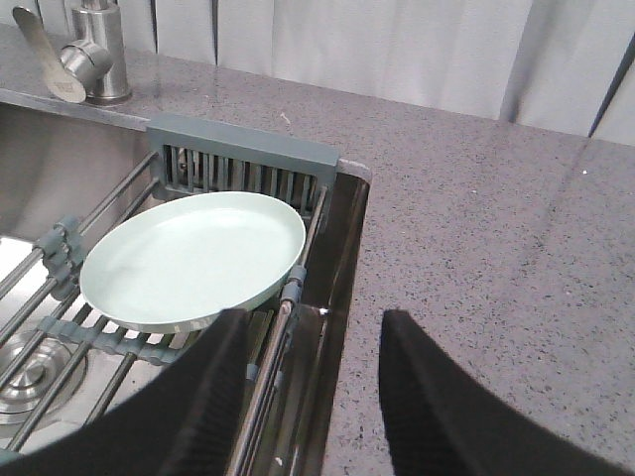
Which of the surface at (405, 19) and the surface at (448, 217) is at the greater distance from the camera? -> surface at (405, 19)
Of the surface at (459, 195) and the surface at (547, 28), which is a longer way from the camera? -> surface at (547, 28)
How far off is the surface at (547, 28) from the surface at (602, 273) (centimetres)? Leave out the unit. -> 31.4
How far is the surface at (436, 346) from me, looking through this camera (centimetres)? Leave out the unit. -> 9.9
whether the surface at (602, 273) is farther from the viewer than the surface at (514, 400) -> Yes.
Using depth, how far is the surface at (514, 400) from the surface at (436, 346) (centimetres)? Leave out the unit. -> 21.5
